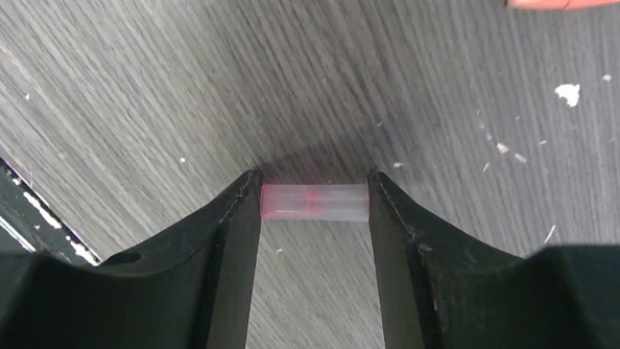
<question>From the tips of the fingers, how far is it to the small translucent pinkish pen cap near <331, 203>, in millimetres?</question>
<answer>Roughly 12 millimetres.</answer>
